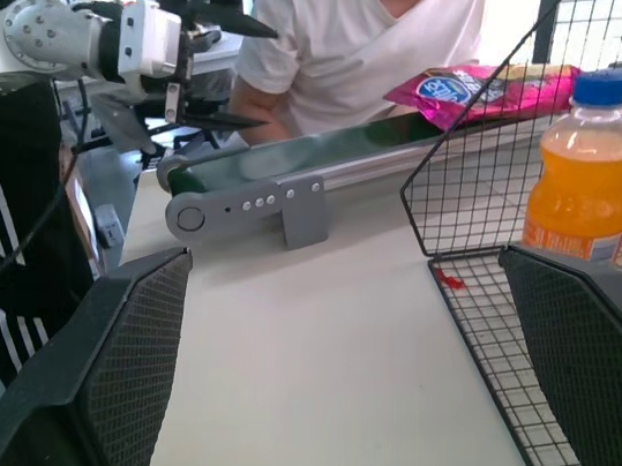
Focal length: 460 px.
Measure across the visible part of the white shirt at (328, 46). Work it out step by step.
Real size ≈ 44.3 cm
Edge pixels: (241, 46), (477, 46)
Size in pixels = 477 - 241 = 236 px
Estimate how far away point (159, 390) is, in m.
0.078
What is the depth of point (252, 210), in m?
0.399
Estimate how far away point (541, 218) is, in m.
0.300
